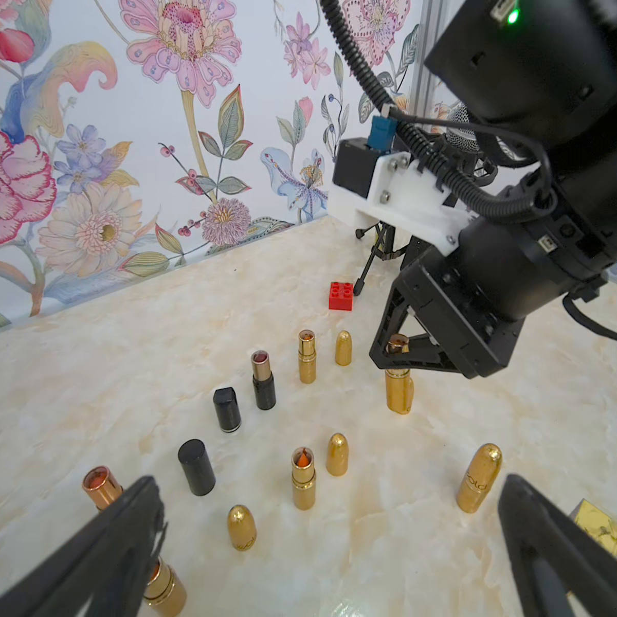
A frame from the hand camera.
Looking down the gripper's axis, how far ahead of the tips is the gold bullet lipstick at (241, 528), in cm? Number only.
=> 8.9
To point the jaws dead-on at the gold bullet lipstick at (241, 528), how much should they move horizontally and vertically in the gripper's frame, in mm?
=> left 64, then down 159
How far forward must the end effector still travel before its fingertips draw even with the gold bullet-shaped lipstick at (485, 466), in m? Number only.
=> 0.109
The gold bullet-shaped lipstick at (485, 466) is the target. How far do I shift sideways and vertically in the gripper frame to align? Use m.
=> right 0.110, then down 0.124
